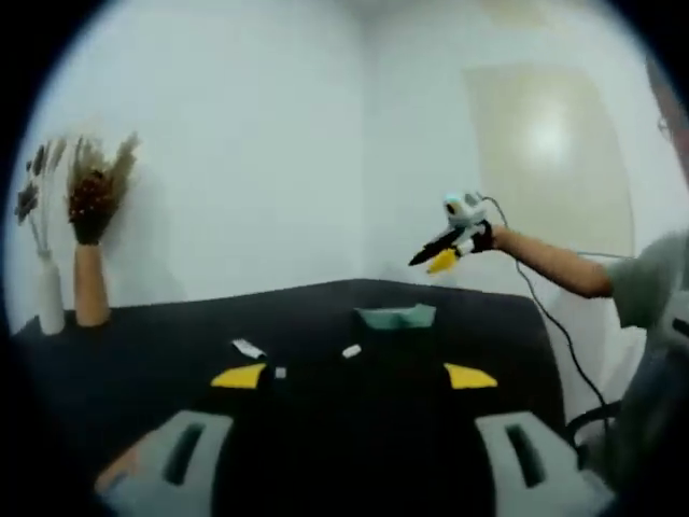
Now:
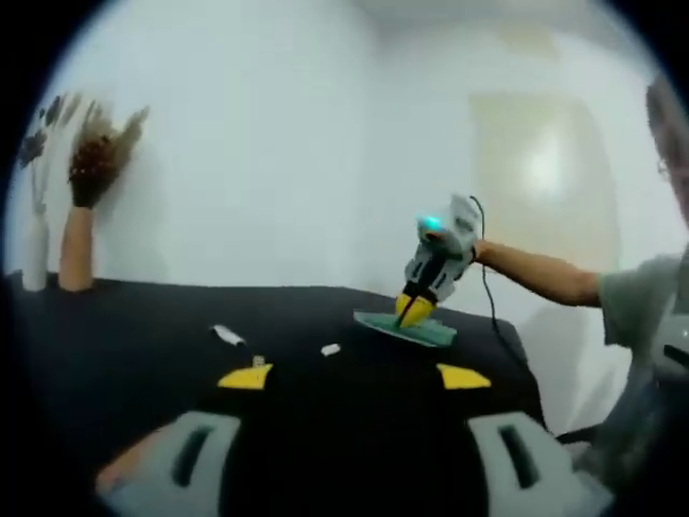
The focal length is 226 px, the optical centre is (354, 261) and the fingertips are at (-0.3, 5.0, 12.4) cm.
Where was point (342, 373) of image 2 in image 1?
[349, 373]
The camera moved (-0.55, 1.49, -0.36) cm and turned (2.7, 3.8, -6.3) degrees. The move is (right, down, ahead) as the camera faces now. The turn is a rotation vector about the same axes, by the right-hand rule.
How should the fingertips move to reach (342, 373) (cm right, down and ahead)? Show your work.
Same point in image 1: (349, 373)
Lens distortion: too large to triangulate
Estimated depth ~ 21.7 cm
Right of the camera ~ -1.3 cm
Down from the camera ~ 11.7 cm
Offset = (right, down, depth) - fingertips = (-1.3, 11.7, 21.7) - (-0.3, 5.0, 12.4) = (-1.0, 6.7, 9.3) cm
Between the fingers? no
